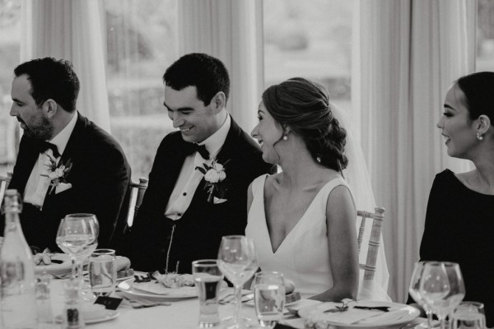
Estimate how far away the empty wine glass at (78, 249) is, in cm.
217.6
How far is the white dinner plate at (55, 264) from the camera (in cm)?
259.4
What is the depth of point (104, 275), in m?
2.166
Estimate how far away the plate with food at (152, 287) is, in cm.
225.6
